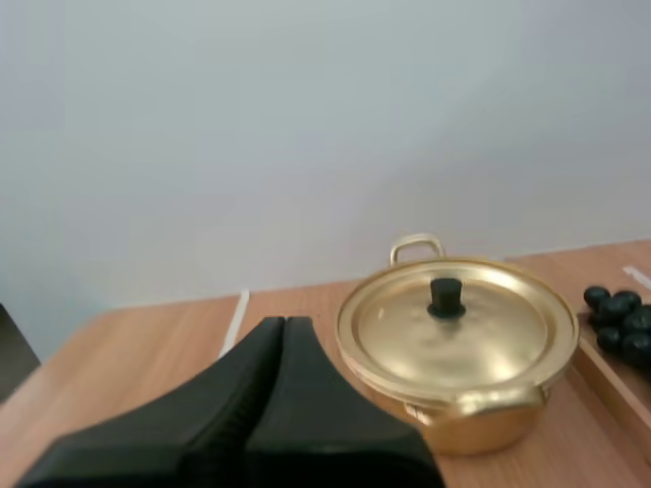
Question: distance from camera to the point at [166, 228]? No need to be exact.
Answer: 19 inches.

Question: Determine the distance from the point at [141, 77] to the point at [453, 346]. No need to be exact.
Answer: 16 inches.

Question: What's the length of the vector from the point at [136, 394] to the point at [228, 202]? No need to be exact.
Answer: 9 inches.

